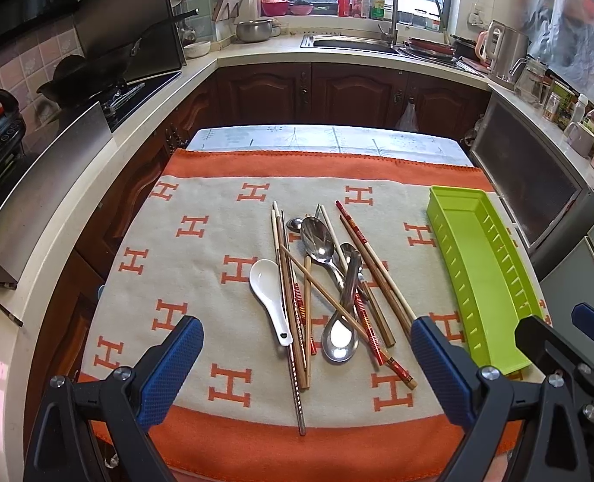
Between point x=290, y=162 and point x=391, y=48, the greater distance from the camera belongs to point x=391, y=48.
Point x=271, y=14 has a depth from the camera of 38.4 inches.
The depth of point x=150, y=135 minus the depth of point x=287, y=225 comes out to 4.3 inches.
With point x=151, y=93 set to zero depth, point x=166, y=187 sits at -4.3 inches.
